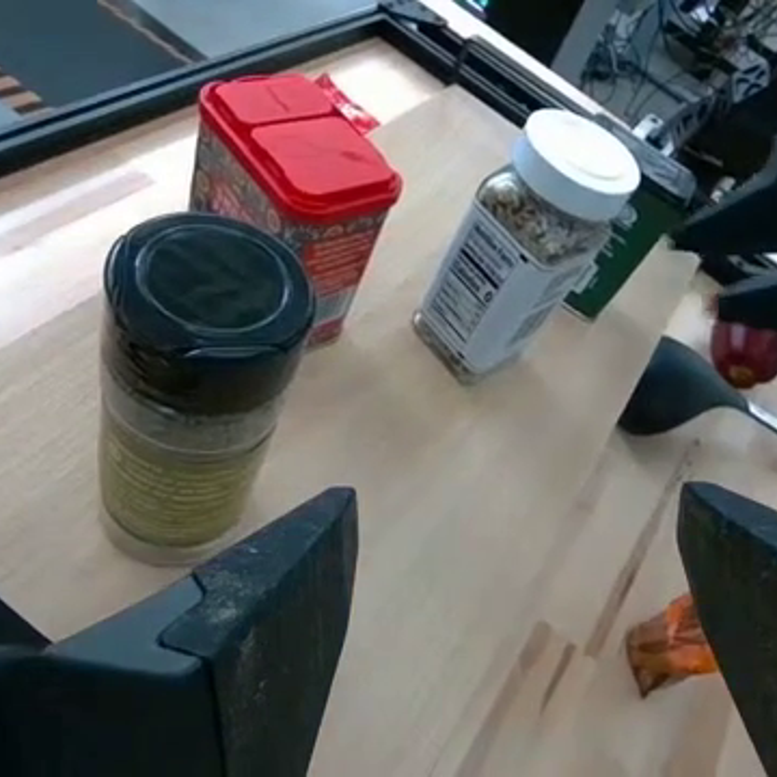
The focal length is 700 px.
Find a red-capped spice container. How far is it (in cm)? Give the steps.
Position in the image: (296, 175)
Edges: (203, 87), (364, 271)
Span in the image = sqrt((364 - 203)**2 + (271 - 87)**2) = 244 px
Actual span ~ 8.0 cm
Depth = focal length * actual span / span in the image = 700 * 8.0 / 244 = 23.0 cm
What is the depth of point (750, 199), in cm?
34.8
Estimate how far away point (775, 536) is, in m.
0.084
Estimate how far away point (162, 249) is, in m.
0.148
